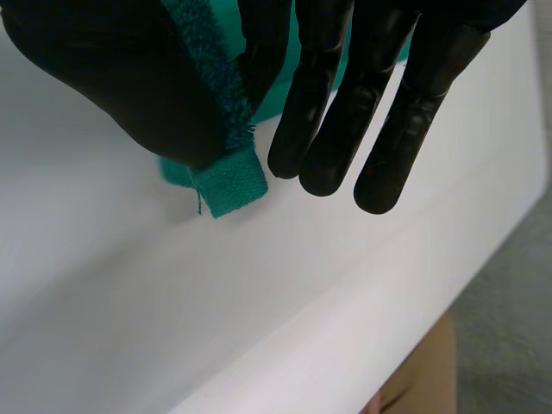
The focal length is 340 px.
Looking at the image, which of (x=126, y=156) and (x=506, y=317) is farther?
(x=506, y=317)

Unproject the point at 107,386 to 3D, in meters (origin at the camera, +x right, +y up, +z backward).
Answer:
(-0.088, -0.097, -0.179)

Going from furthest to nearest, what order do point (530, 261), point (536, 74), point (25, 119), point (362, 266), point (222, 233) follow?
point (530, 261) → point (536, 74) → point (362, 266) → point (222, 233) → point (25, 119)

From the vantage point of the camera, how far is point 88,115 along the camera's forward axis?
0.161 meters

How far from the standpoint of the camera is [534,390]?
2.570 ft

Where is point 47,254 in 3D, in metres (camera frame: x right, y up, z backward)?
(-0.105, -0.024, -0.158)

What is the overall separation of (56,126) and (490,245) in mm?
490

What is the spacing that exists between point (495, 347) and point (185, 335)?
35.81 inches

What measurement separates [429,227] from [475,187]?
0.378 ft

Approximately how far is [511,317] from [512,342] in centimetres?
7.0

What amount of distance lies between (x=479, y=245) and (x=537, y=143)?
10.16 inches

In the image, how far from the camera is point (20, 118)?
146 millimetres

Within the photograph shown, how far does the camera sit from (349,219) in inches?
10.77

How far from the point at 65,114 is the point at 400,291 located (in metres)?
0.304

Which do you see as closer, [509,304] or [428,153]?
[428,153]

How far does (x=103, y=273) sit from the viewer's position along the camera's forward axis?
0.172 m

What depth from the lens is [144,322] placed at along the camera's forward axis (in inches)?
7.34

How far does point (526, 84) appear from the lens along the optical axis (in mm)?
507

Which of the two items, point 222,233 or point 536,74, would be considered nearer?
point 222,233

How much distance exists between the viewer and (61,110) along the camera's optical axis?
0.506 ft

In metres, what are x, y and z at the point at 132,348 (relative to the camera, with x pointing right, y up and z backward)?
(-0.077, -0.079, -0.184)

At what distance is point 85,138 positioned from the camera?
0.161m

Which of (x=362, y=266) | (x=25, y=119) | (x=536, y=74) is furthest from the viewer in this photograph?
(x=536, y=74)
